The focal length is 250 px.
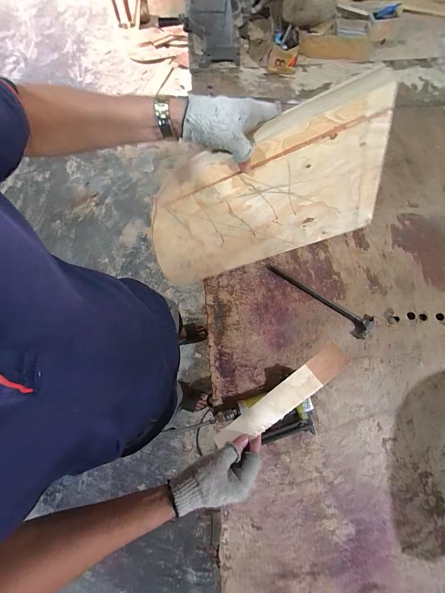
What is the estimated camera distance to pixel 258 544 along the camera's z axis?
512 mm

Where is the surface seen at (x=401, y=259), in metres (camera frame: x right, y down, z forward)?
(0.497, -0.101, 0.699)

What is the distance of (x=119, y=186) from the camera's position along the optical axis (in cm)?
166.7

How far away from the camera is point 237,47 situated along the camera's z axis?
910 millimetres

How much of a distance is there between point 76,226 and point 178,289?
29.38 inches

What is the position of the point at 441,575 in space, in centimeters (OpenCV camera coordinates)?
(43.1, 55.0, 49.6)

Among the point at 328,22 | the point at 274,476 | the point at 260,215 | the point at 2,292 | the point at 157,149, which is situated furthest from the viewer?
the point at 157,149

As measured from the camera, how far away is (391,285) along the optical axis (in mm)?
683

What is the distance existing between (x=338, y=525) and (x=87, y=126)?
845mm

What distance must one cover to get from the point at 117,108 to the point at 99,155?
1667mm

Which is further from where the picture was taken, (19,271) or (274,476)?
(274,476)

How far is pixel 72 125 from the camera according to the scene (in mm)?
343

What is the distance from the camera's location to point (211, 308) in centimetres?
67.3

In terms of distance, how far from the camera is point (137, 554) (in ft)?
3.499

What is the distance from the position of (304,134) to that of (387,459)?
67.3 centimetres

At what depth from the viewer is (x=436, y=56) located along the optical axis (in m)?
0.907

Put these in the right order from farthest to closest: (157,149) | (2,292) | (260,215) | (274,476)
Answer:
(157,149) → (274,476) → (260,215) → (2,292)

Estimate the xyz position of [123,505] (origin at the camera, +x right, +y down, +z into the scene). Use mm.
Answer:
(-140, 295, 356)

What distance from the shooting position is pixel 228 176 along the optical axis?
41.5 cm

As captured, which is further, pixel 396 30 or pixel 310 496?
pixel 396 30

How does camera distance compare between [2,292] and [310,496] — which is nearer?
[2,292]

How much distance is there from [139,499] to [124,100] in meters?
0.558

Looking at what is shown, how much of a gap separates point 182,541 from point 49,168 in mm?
2208
